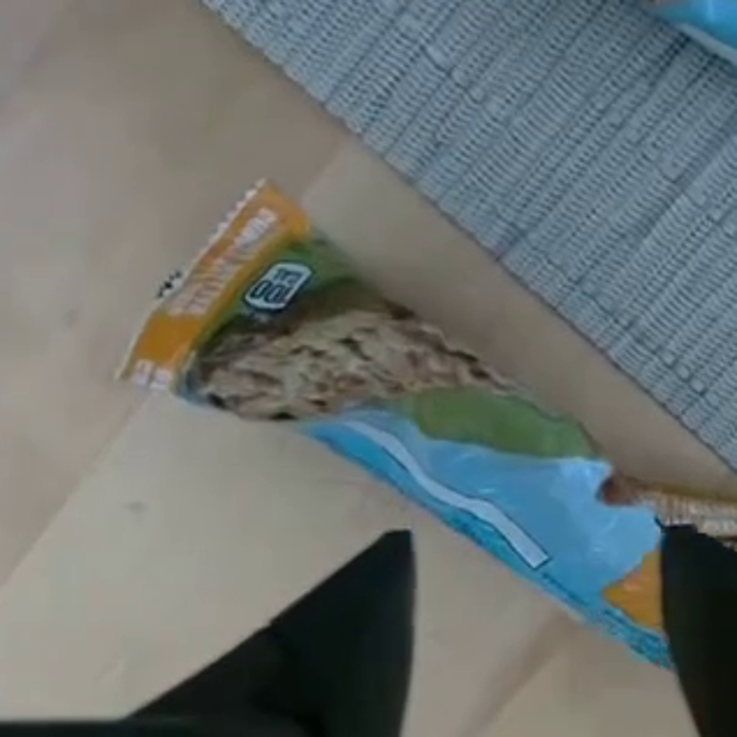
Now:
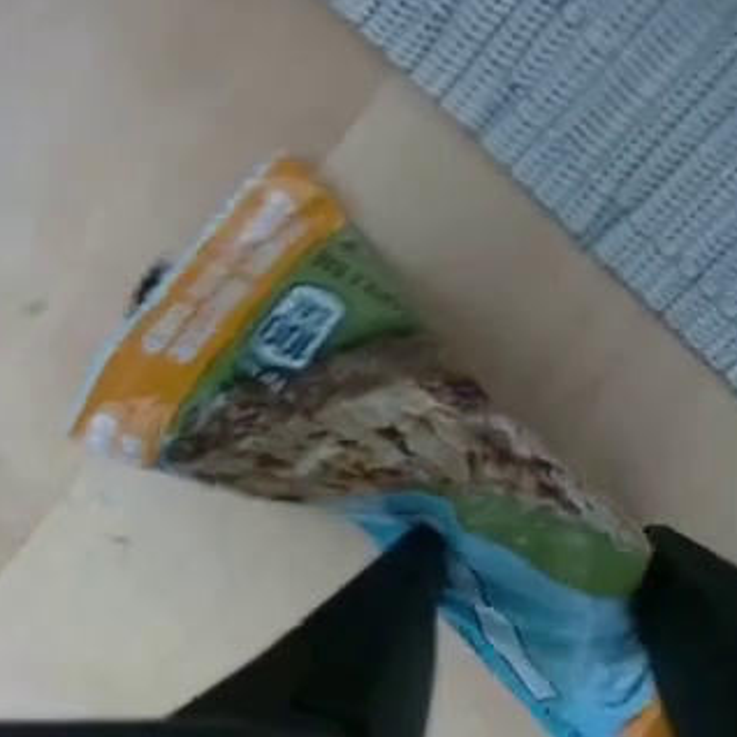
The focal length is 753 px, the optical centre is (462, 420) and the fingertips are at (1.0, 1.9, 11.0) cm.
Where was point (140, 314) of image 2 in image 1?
[166, 295]
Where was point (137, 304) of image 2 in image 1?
[161, 295]
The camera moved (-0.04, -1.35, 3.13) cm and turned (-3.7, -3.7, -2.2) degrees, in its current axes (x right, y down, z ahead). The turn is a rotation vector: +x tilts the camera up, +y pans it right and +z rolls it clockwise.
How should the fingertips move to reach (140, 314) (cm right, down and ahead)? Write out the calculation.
Same point in image 1: (166, 295)
Lens distortion: small
Corrected for the turn = (166, 295) rotated by (3.7, 3.7, 2.2) degrees = (223, 238)
Parallax in x = 223 - 140 = 83 px
Pixels from centre = 223 - 462 = -239 px
Depth = (focal length · move right - pixels from centre · move ahead) / parallax = (753 · (-0.04) - (-239) · 3.13) / 83 = (-30.12 - (-748.07)) / 83 = 717.95 / 83 = 8.7 cm
Right of the camera = (x - centre x) · depth / focal length = (140 - 462) · 8.7 / 753 = -3.7 cm
Down from the camera = (y - centre y) · depth / focal length = (314 - 420) · 8.7 / 753 = -1.2 cm
From the fingertips = (right, down, depth) - fingertips = (-3.7, -1.2, 8.7) - (1.0, 1.9, 11.0) = (-4.7, -3.1, -2.3) cm
Would the fingertips close on that exact spot? no
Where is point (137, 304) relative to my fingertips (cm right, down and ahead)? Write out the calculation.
Same point in image 1: (161, 295)
Lens distortion: small
Corrected for the turn = (161, 295) rotated by (3.7, 3.7, 2.2) degrees = (218, 237)
Parallax in x = 218 - 137 = 81 px
Pixels from centre = 218 - 462 = -244 px
Depth = (focal length · move right - pixels from centre · move ahead) / parallax = (753 · (-0.04) - (-244) · 3.13) / 81 = (-30.12 - (-763.72)) / 81 = 733.6 / 81 = 9.1 cm
Right of the camera = (x - centre x) · depth / focal length = (137 - 462) · 9.1 / 753 = -3.9 cm
Down from the camera = (y - centre y) · depth / focal length = (304 - 420) · 9.1 / 753 = -1.4 cm
From the fingertips = (right, down, depth) - fingertips = (-3.9, -1.4, 9.1) - (1.0, 1.9, 11.0) = (-4.9, -3.3, -1.9) cm
Would the fingertips close on that exact spot? no
